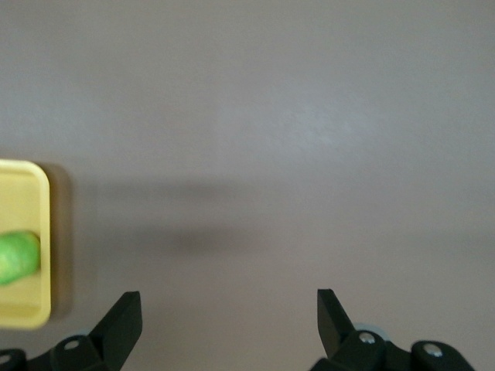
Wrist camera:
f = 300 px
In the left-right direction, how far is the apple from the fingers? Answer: Left: 32.1 cm.
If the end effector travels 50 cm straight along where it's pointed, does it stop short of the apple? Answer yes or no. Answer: No.
